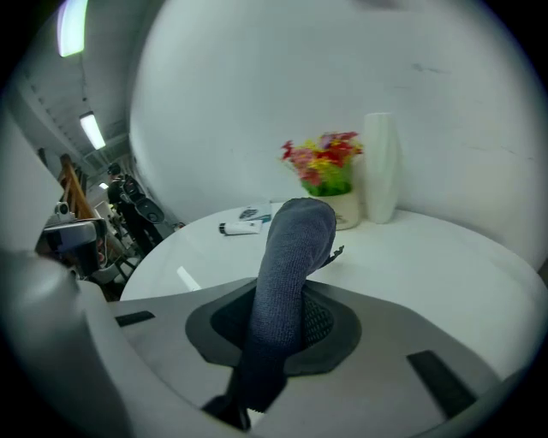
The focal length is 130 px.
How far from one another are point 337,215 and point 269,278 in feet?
0.687

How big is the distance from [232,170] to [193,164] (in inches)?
13.20

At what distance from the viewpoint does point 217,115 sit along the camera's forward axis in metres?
0.373

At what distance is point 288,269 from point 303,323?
4.2cm

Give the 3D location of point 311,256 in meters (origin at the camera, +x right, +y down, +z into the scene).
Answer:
(0.027, 0.030, 0.093)

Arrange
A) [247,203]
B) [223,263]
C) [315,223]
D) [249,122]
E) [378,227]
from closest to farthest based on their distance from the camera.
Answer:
[315,223], [378,227], [223,263], [249,122], [247,203]

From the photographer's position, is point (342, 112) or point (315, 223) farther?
point (342, 112)

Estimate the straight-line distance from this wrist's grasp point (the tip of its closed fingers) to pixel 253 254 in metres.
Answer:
0.175

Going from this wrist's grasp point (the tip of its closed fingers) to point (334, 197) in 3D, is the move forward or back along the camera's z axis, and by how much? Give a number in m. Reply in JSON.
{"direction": "forward", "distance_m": 0.127}

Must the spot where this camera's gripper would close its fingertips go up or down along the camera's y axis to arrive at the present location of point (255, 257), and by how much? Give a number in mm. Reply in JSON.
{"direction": "down", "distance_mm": 34}

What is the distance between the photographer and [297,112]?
10.27 inches

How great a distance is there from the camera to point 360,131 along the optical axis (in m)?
0.217

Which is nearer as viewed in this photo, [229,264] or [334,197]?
[334,197]

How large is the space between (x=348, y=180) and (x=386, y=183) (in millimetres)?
69

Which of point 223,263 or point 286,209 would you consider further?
point 223,263

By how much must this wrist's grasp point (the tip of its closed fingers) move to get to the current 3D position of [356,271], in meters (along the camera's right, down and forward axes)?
(0.134, 0.033, 0.069)

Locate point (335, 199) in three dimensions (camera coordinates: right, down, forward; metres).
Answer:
(0.114, -0.032, 0.234)

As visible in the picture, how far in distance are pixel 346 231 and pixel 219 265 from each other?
287 mm

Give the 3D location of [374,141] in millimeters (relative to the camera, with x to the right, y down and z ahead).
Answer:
(162, -123, 165)

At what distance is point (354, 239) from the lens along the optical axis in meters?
0.229

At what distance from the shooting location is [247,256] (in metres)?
0.275

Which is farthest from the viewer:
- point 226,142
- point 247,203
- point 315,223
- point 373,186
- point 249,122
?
point 247,203

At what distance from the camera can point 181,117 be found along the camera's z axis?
0.469 meters

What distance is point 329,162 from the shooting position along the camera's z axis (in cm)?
17.9

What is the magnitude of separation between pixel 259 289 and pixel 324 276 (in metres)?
0.143

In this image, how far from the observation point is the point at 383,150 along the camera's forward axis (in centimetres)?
16.2

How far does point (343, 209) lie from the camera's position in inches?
9.32
